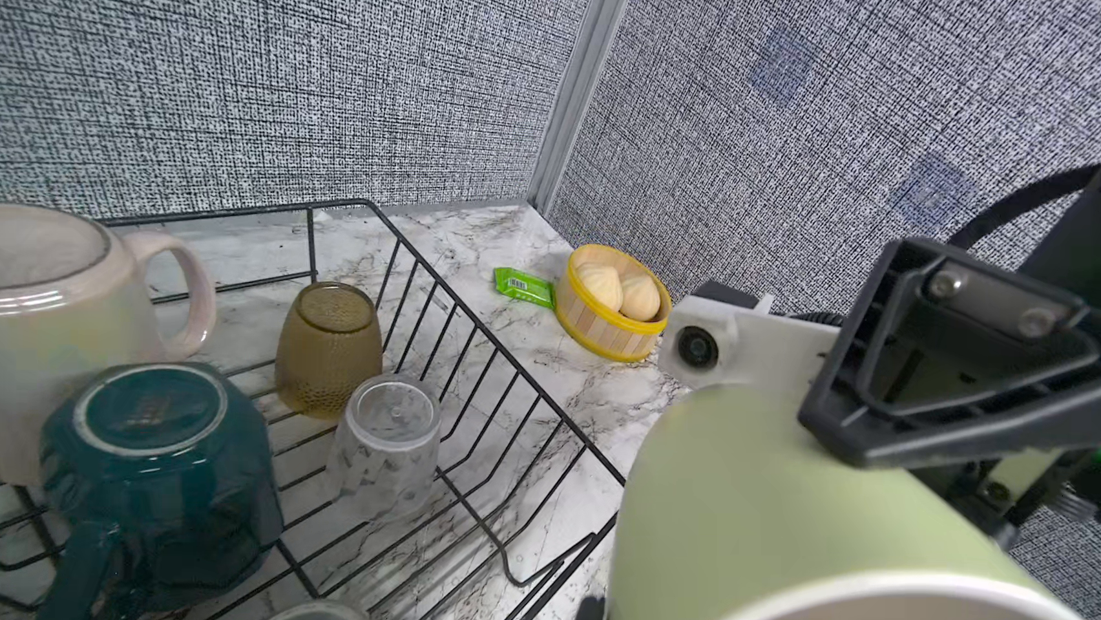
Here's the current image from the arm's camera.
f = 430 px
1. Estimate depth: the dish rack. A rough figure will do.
32 centimetres
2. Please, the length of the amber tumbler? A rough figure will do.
10 centimetres
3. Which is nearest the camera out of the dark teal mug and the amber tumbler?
the dark teal mug
